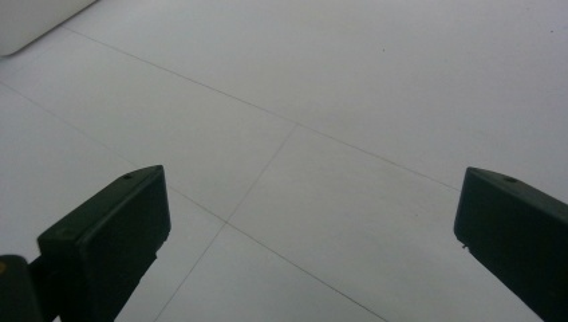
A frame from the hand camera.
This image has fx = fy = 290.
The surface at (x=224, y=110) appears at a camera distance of twenty-five centimetres.
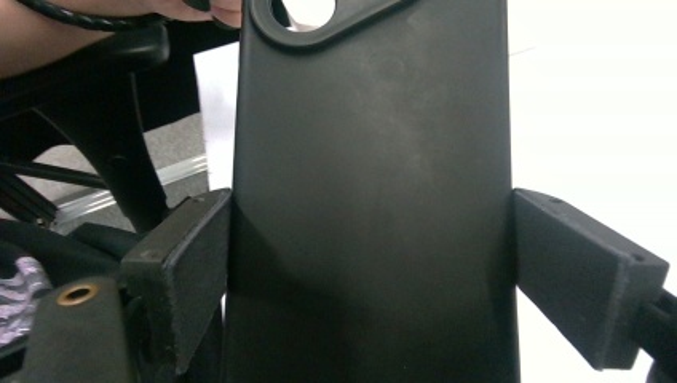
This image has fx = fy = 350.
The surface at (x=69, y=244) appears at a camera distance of thirty centimetres.
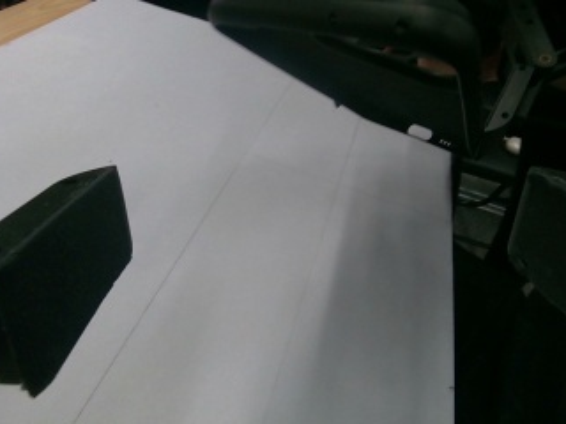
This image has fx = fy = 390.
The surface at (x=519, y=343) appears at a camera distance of thirty-one centimetres.
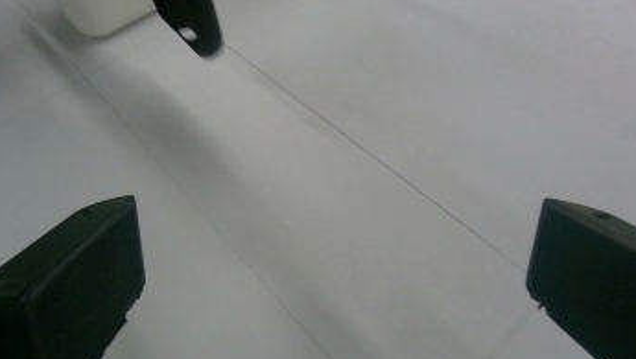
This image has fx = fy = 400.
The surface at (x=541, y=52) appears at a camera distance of twenty-seven centimetres.
